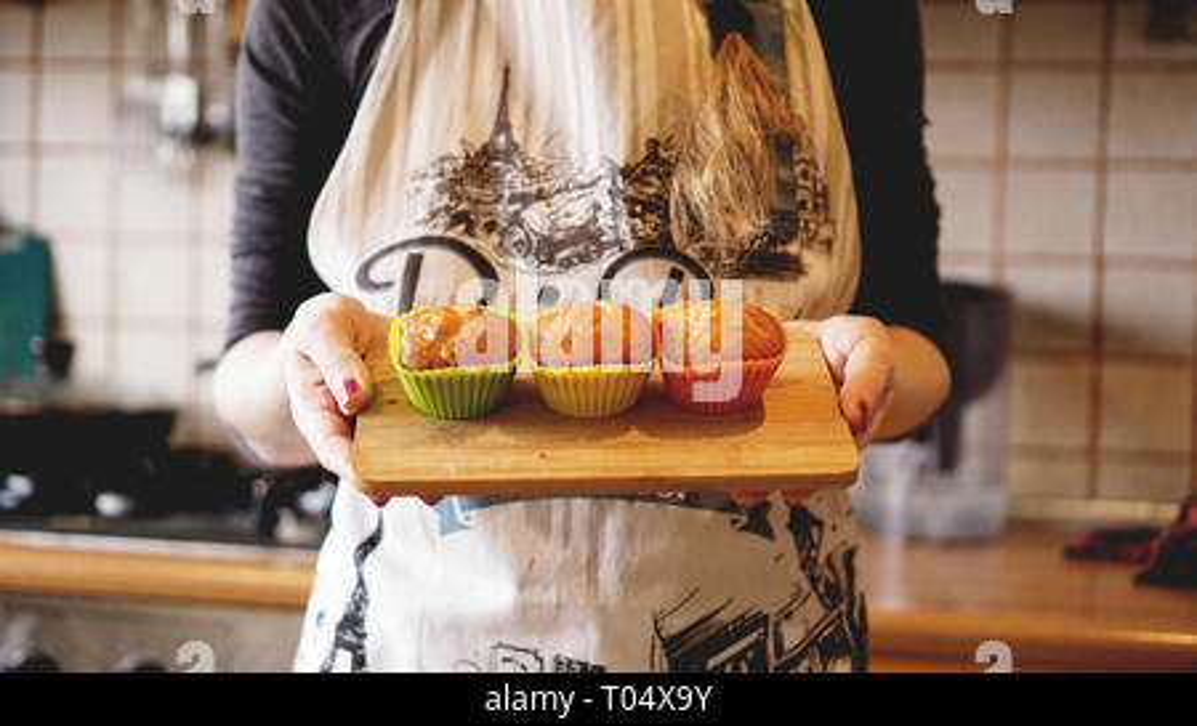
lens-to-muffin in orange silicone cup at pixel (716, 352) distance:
35.7 in
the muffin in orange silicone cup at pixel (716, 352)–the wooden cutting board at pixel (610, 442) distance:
3.1 in
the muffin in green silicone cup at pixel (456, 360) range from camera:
36.1 in
